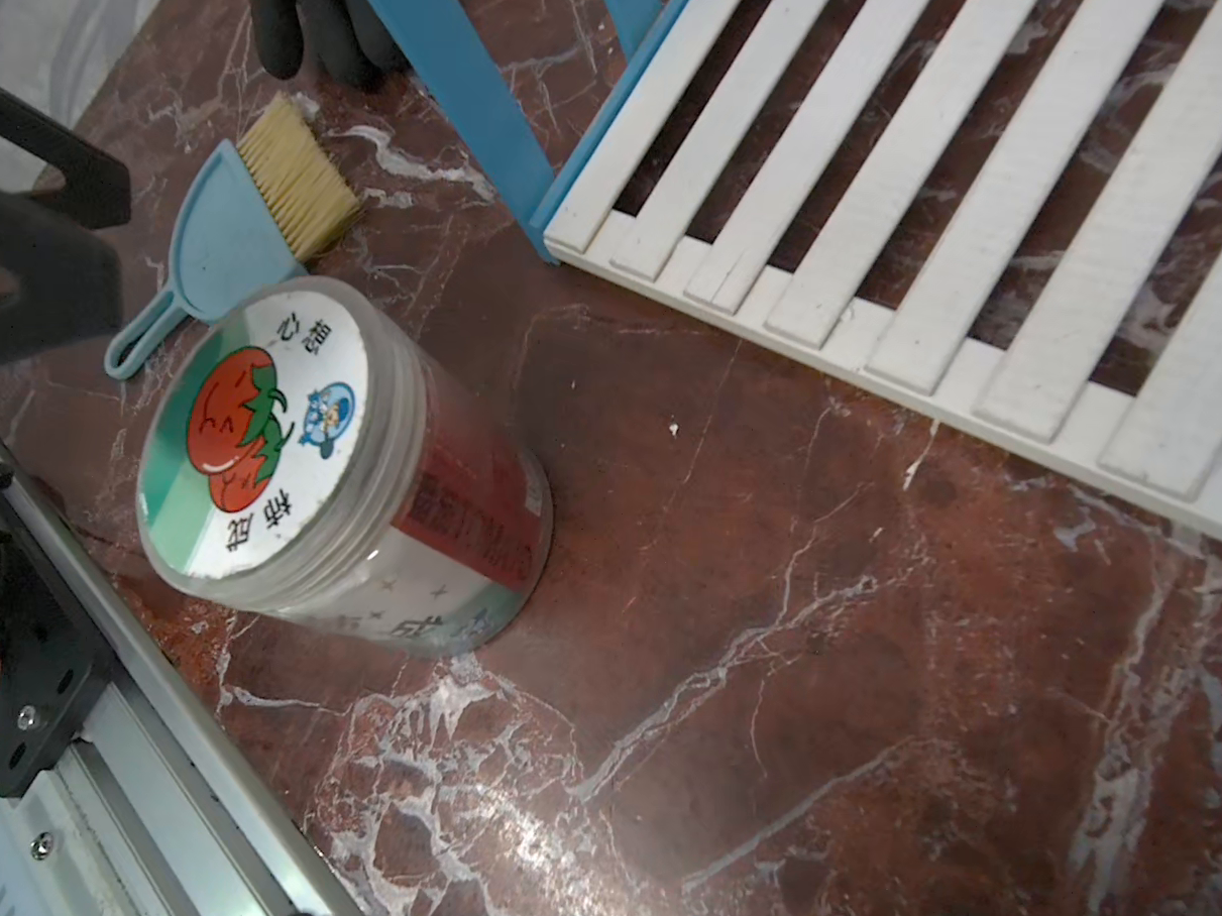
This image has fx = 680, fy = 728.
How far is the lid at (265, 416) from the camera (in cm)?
16.1
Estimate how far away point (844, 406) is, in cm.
20.7
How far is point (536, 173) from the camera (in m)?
0.241
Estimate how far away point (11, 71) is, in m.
0.480
